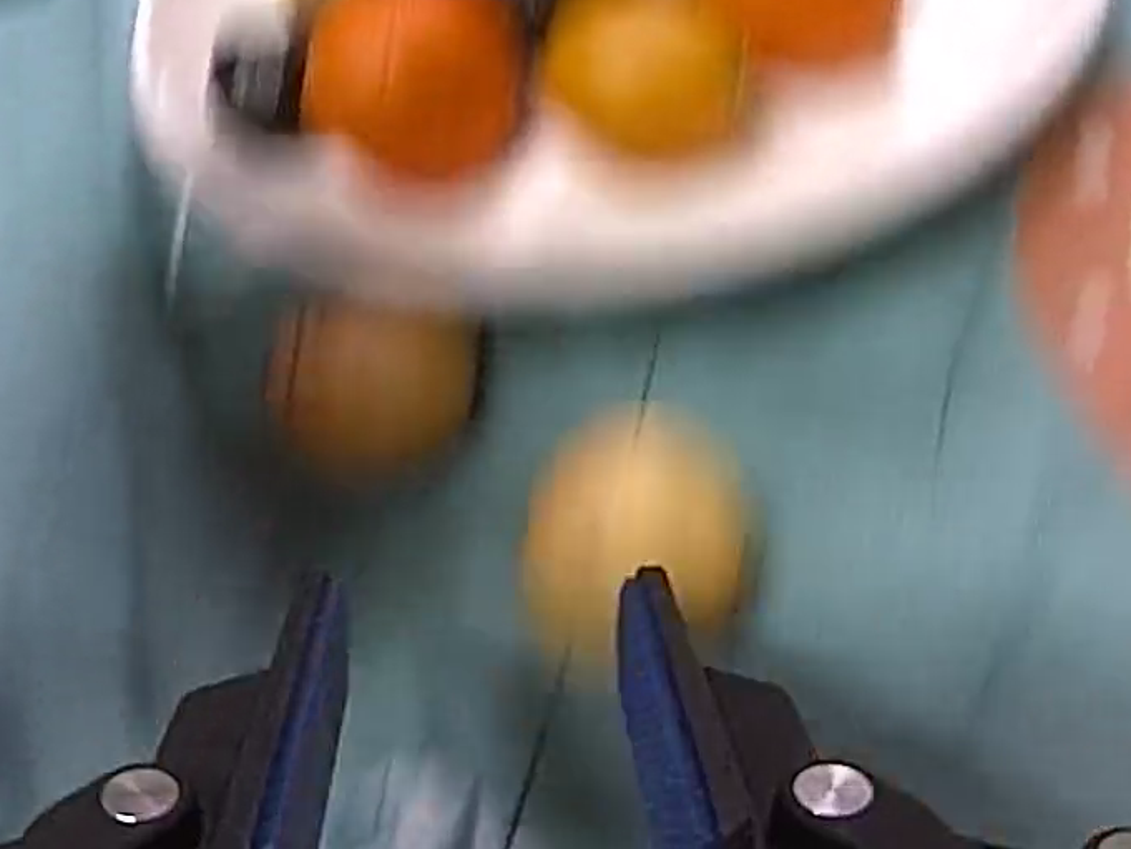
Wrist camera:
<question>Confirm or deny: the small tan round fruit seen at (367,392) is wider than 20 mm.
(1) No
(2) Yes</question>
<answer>2</answer>
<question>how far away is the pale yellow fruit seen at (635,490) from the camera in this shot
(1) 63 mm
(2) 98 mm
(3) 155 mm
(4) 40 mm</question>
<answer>3</answer>
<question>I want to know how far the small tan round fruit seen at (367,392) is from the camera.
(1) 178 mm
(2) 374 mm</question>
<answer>1</answer>
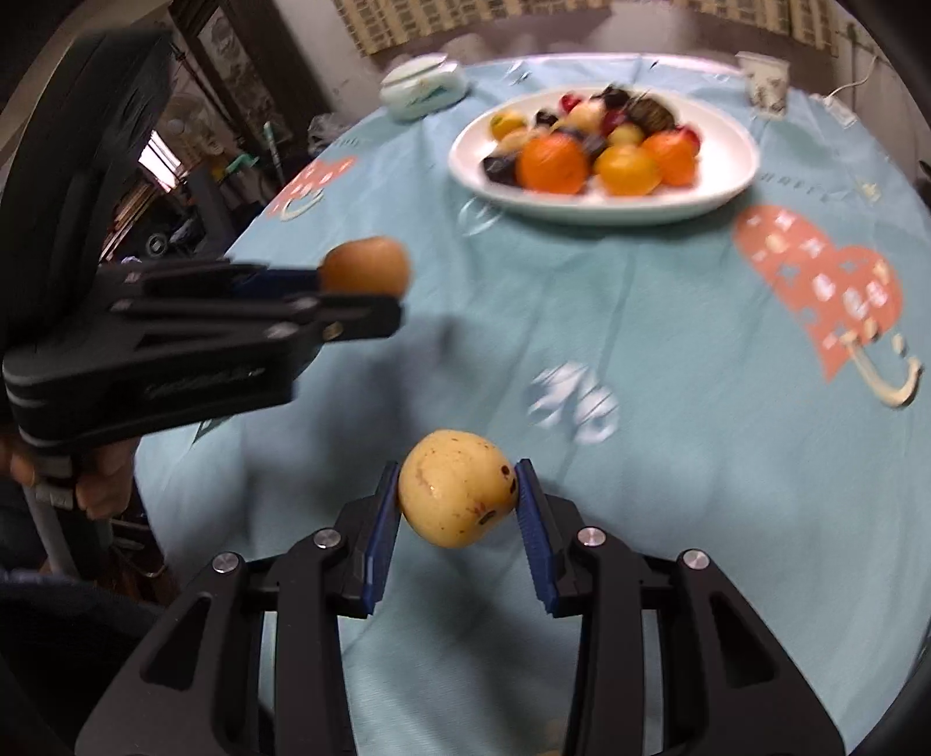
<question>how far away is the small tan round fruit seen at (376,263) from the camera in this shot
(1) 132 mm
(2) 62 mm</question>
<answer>1</answer>
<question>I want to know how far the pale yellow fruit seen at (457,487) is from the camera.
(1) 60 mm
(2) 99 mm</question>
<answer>2</answer>
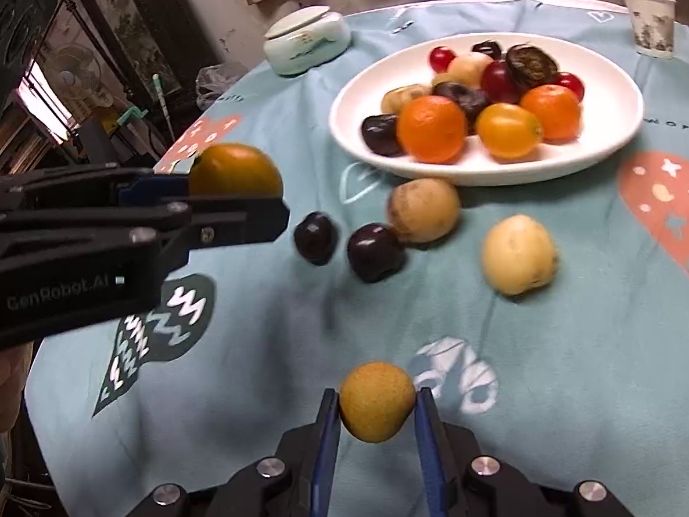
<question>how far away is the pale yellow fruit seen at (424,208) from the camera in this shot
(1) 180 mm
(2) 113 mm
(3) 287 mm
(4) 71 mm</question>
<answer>1</answer>
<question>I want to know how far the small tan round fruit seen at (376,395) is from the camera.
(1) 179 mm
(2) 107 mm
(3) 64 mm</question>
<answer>2</answer>
